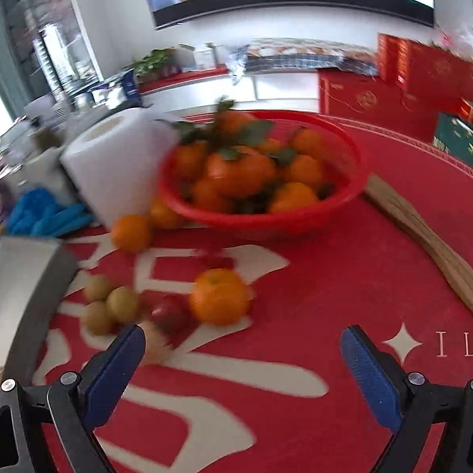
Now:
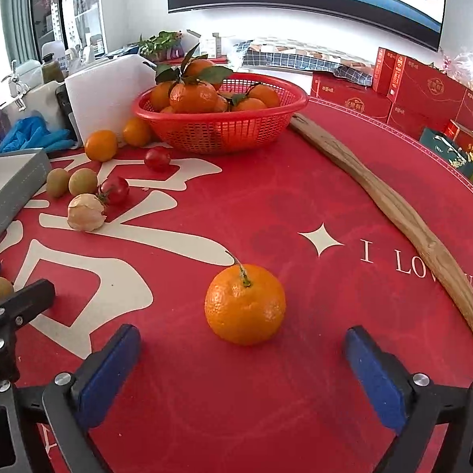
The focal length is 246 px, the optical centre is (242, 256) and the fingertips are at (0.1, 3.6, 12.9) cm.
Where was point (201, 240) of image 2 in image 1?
[286, 369]
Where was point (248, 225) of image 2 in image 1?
[332, 341]
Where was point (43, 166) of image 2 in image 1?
[68, 262]
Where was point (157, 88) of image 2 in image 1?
[182, 152]
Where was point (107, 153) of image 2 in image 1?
[141, 244]
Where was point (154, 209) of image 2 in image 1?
[224, 331]
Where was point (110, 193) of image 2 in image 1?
[170, 322]
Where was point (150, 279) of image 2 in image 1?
[244, 418]
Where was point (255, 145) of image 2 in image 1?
[318, 223]
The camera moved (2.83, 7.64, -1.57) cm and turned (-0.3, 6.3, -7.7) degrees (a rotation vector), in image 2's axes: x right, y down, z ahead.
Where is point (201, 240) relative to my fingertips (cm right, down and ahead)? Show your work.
Match in image 1: (286, 369)
Lens distortion: too large to triangulate
Estimated depth: about 14.8 cm
Right of the camera = (x - centre x) * depth / focal length = (201 - 242) * 14.8 / 246 = -2.5 cm
Down from the camera = (y - centre y) * depth / focal length = (240 - 256) * 14.8 / 246 = -1.0 cm
Offset = (right, down, depth) - fingertips = (-2.5, -1.0, 14.8) - (0.1, 3.6, 12.9) = (-2.6, -4.6, 1.9) cm
Is that point where the fingertips would close? no
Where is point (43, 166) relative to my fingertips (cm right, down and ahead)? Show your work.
Match in image 1: (68, 262)
Lens distortion: too large to triangulate
Estimated depth: about 18.7 cm
Right of the camera: about -21.3 cm
Down from the camera: about -9.7 cm
Offset = (right, down, depth) - fingertips = (-21.3, -9.7, 18.7) - (0.1, 3.6, 12.9) = (-21.4, -13.3, 5.8) cm
Is that point where the fingertips would close? no
